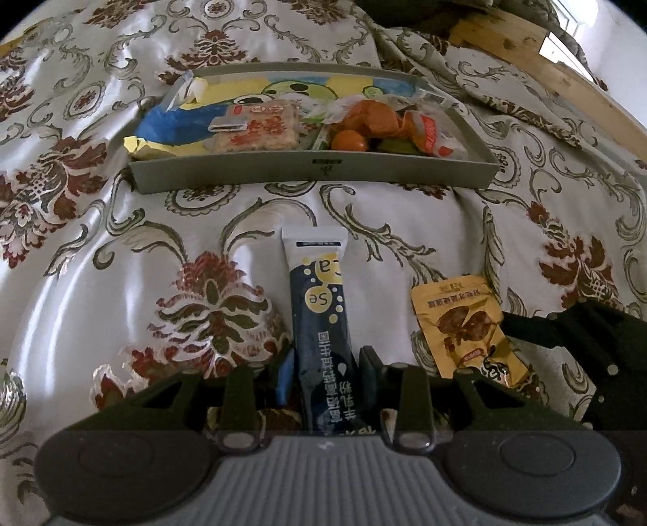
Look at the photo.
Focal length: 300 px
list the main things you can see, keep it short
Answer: grey tray of wrapped items, dark blue packet, gold packet, patterned cloth, black gripper
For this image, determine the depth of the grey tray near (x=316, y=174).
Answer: 9.3 inches
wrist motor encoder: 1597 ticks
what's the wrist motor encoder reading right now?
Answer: the wrist motor encoder reads 1597 ticks.
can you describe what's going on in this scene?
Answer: a black gripper is reaching over a shiny pale cloth with a floral and scroll pattern, with a long slim packet between its fingers. a small gold packet lies to the right, and further back there's a shallow container holding several wrapped items.
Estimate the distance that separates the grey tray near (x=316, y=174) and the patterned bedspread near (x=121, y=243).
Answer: 6.3 inches
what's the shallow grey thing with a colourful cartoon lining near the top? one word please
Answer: tray
